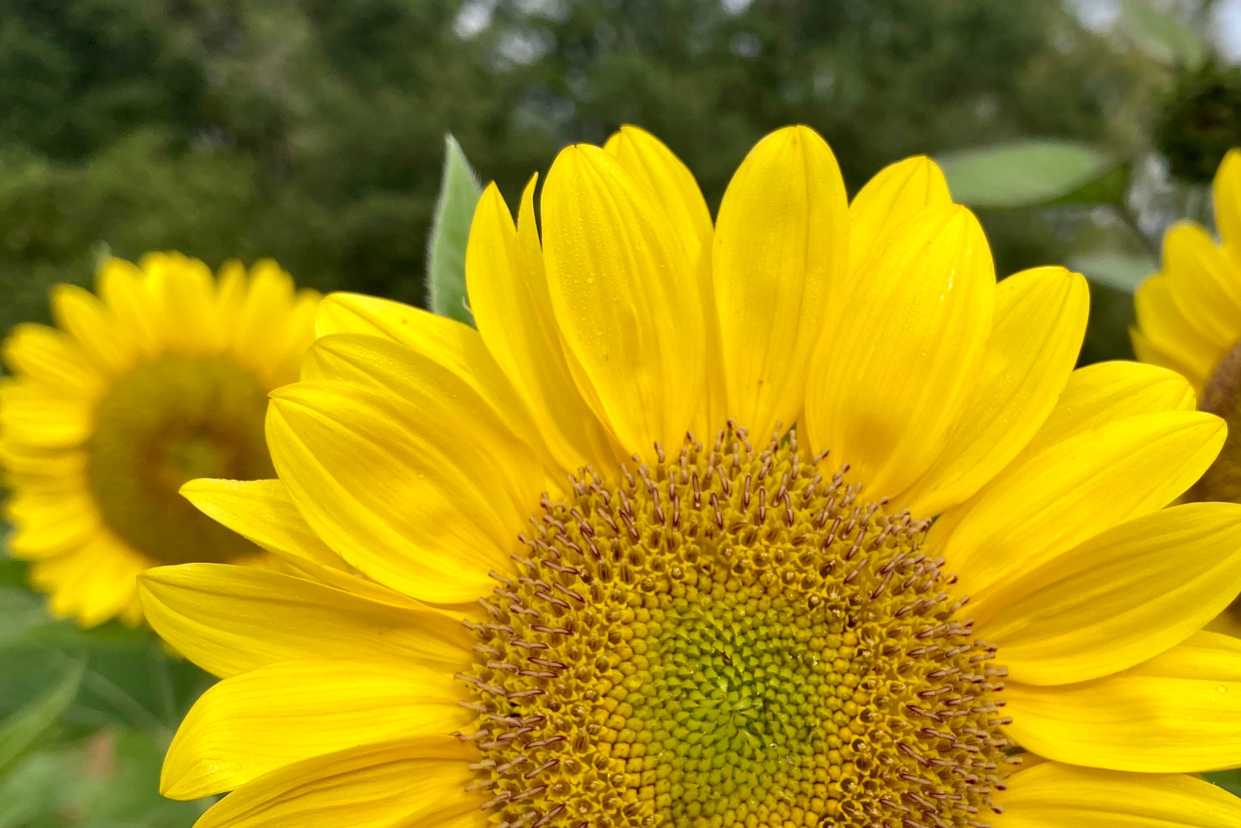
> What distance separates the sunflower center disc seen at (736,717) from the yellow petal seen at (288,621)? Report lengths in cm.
6.7 centimeters
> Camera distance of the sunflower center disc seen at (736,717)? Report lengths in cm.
23.2 centimeters
